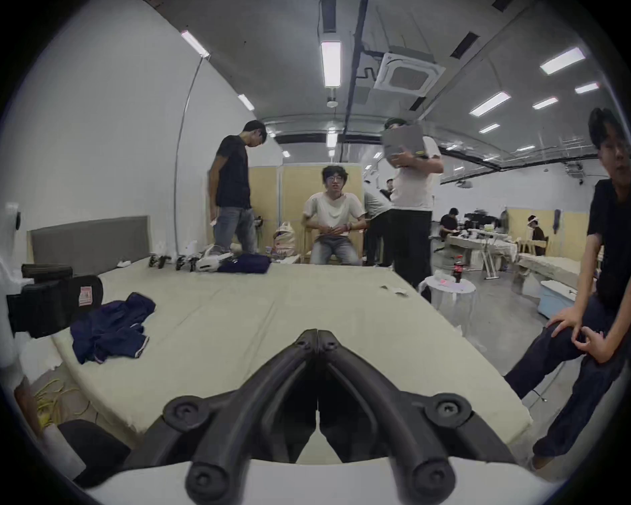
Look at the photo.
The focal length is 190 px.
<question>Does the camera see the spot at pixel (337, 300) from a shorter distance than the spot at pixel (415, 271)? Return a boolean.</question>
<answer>True</answer>
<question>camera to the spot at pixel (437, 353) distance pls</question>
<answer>Around 37.8 cm</answer>
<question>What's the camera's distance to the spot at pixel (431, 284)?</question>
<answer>Around 93.7 cm</answer>
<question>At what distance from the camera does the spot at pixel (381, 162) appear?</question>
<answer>Around 698.6 cm</answer>
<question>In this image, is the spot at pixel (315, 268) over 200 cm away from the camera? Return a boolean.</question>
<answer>False</answer>
